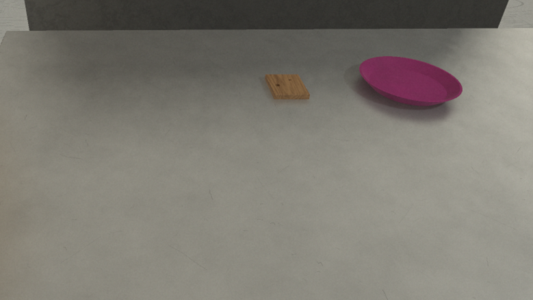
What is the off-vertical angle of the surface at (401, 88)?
90°
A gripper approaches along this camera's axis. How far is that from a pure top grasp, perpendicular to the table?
56°
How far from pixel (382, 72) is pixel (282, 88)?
195 mm
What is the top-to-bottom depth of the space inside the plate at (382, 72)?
14 mm
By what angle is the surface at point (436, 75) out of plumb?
49°
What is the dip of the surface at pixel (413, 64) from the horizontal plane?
42°
